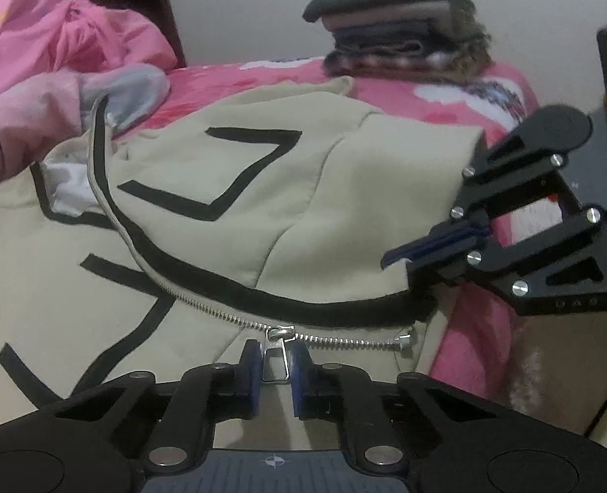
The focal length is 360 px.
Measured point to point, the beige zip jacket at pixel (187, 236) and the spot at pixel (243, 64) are 78.3 centimeters apart.
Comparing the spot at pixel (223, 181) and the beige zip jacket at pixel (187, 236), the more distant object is the spot at pixel (223, 181).
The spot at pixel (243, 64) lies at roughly 84.7 centimeters from the camera.
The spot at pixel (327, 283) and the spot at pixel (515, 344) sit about 14.1 centimeters from each other.
